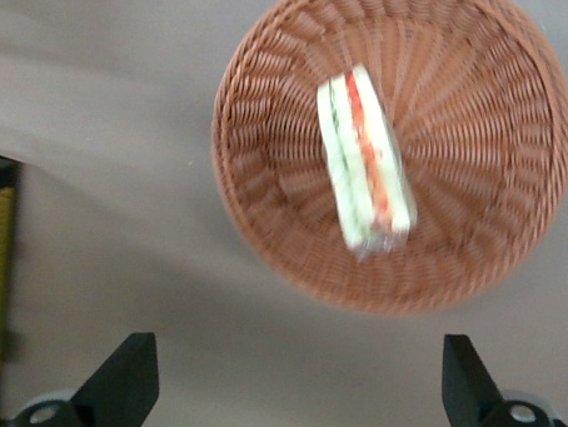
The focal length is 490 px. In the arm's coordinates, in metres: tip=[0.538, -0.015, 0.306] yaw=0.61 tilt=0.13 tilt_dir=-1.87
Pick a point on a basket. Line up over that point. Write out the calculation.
Basket: pixel (468, 78)
Going straight down, the gripper lands at: (349, 192)
Gap right in the picture ≈ 0.095 m
Gap up in the picture ≈ 0.077 m
Picture right, in the arm's axes = (cos(yaw), sin(yaw)) = (cos(0.61), sin(0.61)) = (0.820, 0.573)
Picture up, in the arm's axes = (-sin(yaw), cos(yaw)) = (-0.573, 0.820)
Move = gap right × picture right + gap up × picture up = 0.095 × (0.820, 0.573) + 0.077 × (-0.573, 0.820) = (0.034, 0.118) m
Target = tip + move = (0.538, -0.015) + (0.034, 0.118) = (0.572, 0.103) m
Length of the move = √(0.034² + 0.118²) = 0.123 m
Lined up to begin with (within 0.02 m)? 0.123 ≥ 0.02, so no
